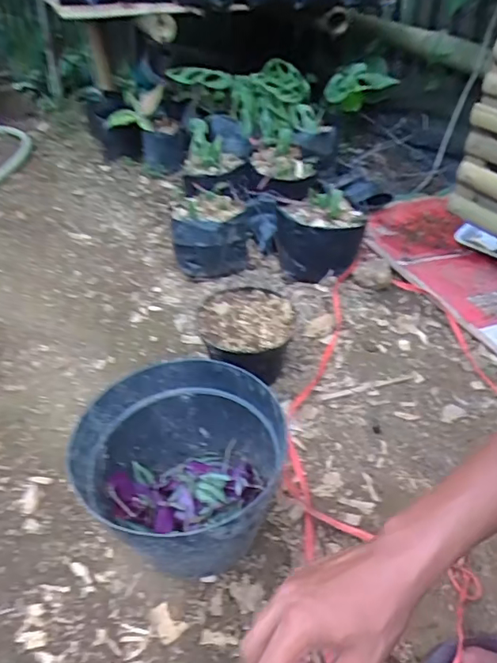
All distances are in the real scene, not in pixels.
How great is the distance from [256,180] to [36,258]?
478mm

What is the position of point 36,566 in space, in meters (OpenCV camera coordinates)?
(-0.247, 0.272, 0.602)

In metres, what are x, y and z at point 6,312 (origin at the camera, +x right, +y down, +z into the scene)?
(-0.428, -0.033, 0.918)

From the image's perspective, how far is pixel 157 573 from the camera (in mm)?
589

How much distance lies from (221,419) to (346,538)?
202 millimetres

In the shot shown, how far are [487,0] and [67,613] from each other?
1.554 metres

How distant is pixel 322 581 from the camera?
38.5 centimetres

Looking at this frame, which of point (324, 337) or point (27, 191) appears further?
point (27, 191)

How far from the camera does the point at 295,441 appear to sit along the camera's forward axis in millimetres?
729

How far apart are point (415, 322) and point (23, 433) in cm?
65.9

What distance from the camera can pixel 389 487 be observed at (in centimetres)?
66.7

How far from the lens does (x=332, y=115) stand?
1353 mm

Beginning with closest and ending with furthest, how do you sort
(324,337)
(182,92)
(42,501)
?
(42,501)
(324,337)
(182,92)

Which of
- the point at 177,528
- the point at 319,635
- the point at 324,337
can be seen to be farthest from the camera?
the point at 324,337

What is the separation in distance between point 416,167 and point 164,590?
120.8cm

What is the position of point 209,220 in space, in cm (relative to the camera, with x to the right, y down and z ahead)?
(-7.2, -20.4, 95.4)

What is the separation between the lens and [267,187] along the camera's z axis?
108.2 cm

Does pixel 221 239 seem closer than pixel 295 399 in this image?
No

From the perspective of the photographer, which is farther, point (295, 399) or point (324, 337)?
point (324, 337)

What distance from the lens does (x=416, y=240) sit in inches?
45.56

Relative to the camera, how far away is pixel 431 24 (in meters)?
1.511

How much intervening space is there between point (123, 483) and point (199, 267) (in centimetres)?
48.7

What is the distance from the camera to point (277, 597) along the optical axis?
389 mm
